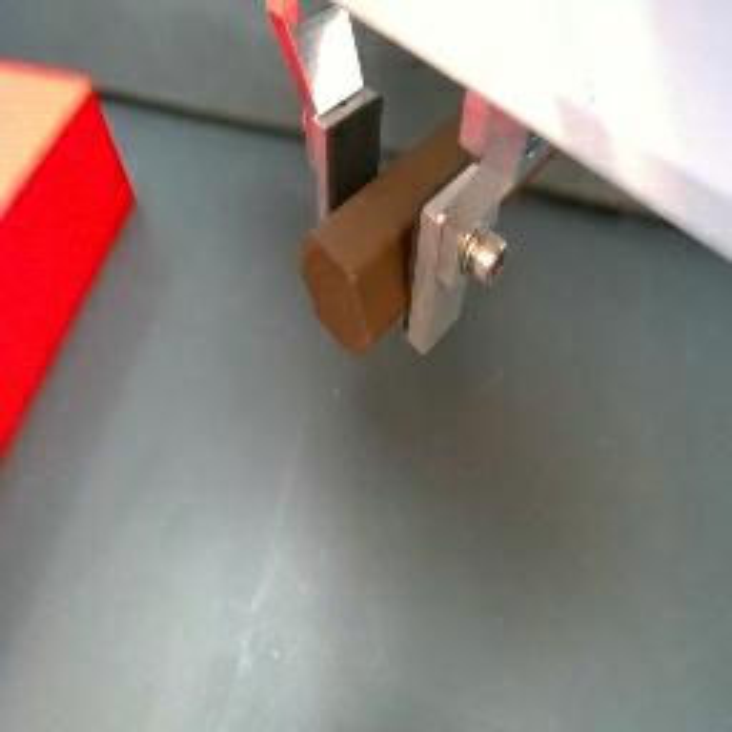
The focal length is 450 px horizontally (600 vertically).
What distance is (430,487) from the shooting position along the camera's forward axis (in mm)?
168

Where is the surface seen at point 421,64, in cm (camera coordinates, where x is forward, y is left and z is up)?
(22.8, -3.3, 11.7)

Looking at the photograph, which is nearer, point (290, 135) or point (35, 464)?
point (35, 464)

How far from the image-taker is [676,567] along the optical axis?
0.510 ft

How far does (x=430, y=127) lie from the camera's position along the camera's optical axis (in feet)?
0.765

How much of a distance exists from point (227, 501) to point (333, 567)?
0.143ft

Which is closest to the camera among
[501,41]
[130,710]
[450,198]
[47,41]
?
[501,41]

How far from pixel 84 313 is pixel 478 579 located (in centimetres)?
18.9

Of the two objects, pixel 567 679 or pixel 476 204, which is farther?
pixel 567 679

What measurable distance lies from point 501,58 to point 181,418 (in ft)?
0.501

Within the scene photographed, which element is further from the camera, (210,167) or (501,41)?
(210,167)

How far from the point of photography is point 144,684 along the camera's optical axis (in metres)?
0.140

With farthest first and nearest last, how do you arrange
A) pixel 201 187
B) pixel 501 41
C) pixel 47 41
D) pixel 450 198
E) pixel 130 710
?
pixel 47 41
pixel 201 187
pixel 130 710
pixel 450 198
pixel 501 41

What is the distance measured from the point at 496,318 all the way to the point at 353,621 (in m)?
0.116

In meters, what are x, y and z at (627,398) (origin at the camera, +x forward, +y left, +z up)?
(0.184, -0.112, -0.009)

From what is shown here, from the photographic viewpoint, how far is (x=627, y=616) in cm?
14.9

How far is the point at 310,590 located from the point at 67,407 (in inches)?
4.60

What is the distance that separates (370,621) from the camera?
14.8 cm

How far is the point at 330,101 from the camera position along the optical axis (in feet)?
0.436

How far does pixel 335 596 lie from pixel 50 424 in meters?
0.127

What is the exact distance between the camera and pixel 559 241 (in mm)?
222

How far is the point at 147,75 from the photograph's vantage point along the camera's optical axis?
0.851 feet

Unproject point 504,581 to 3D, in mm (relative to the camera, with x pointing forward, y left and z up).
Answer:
(154, -51, -55)
